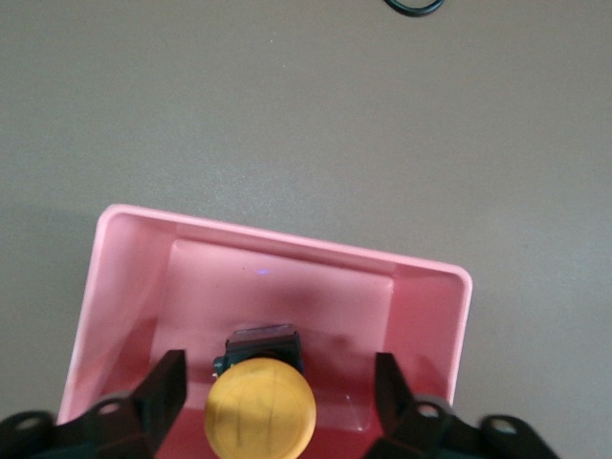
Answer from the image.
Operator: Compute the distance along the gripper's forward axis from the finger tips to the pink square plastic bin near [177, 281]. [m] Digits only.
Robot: 0.043
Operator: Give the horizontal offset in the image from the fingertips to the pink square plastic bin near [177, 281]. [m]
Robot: 0.061 left
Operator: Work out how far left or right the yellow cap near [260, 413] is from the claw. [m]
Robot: 0.006 left
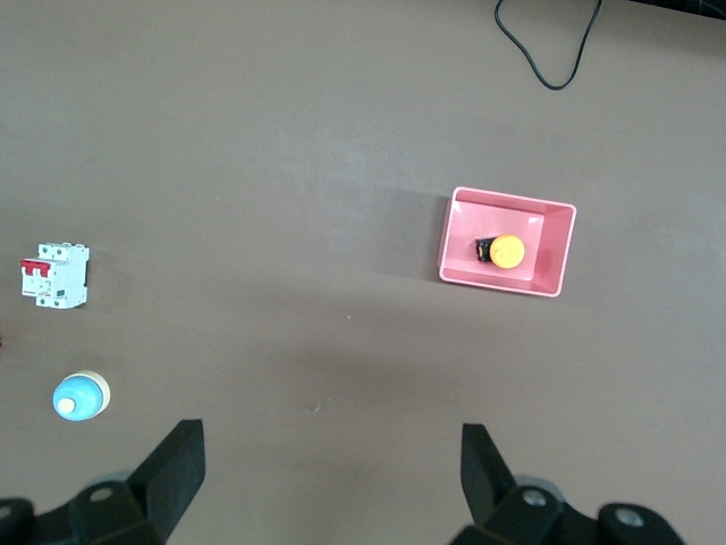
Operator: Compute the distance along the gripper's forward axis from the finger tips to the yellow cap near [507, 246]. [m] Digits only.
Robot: 0.339
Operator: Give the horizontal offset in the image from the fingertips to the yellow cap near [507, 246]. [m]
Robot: 0.174 right
